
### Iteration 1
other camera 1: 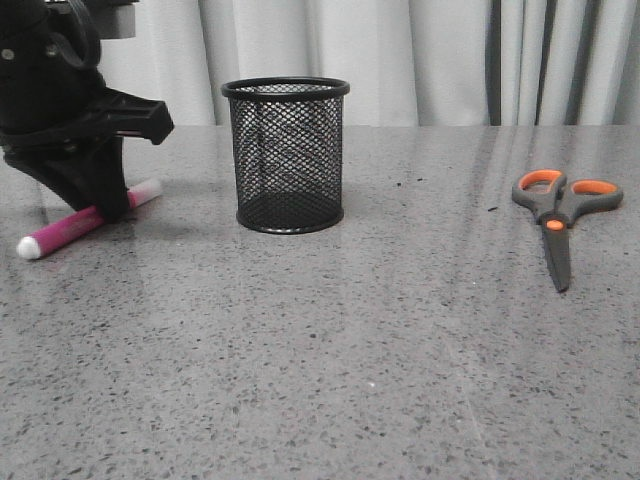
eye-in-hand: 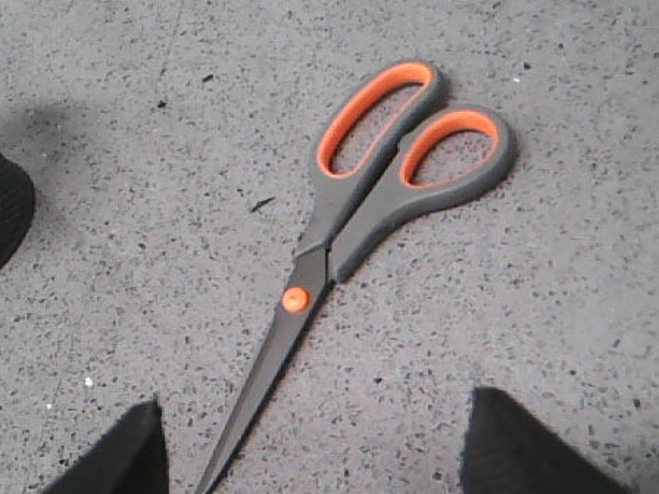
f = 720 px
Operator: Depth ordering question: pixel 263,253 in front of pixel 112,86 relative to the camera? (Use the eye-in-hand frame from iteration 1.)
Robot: yep

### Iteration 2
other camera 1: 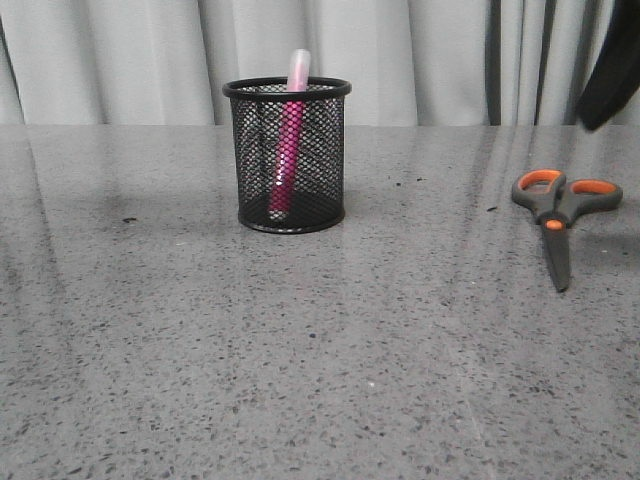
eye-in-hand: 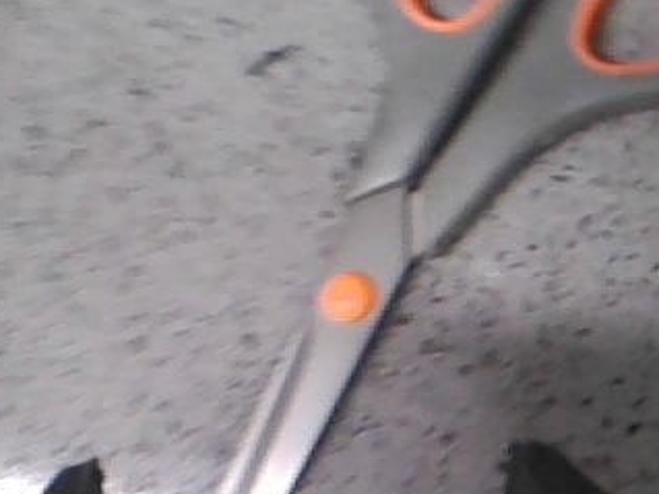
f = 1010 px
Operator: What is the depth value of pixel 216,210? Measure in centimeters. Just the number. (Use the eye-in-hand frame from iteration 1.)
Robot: 31.8
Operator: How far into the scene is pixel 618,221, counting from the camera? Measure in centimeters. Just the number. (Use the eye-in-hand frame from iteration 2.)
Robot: 19.8
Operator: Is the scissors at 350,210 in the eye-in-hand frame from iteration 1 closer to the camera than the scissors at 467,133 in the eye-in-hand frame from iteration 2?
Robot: nope
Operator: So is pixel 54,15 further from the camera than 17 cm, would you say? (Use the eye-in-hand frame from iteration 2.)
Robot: yep
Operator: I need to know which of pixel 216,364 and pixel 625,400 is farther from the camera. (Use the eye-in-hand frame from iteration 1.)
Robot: pixel 216,364
